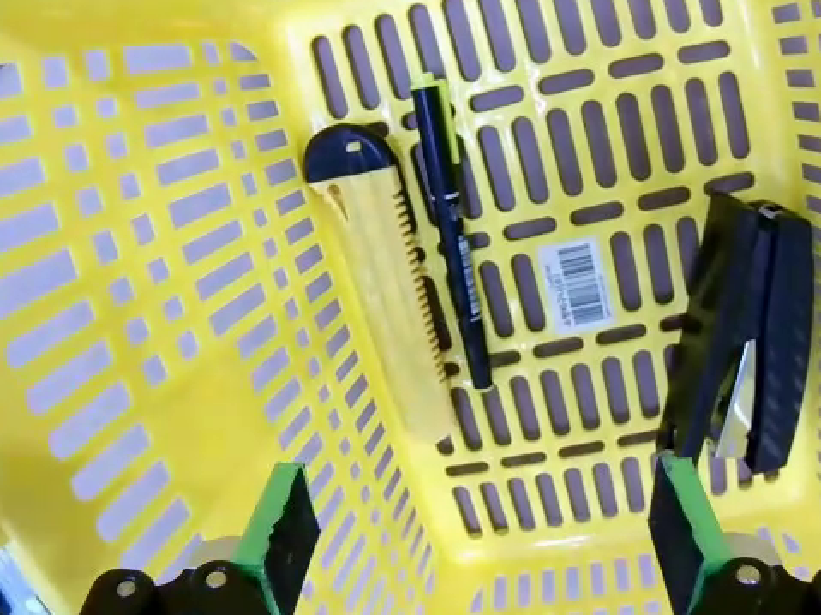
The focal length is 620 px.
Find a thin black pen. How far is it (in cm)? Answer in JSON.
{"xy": [453, 238], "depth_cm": 24.3}
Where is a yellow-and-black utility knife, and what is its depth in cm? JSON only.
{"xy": [383, 292], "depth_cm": 24.5}
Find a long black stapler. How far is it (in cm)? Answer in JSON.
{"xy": [749, 333], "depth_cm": 22.0}
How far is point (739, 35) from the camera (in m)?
0.213
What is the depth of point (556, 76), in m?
0.228
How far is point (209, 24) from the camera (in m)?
0.187
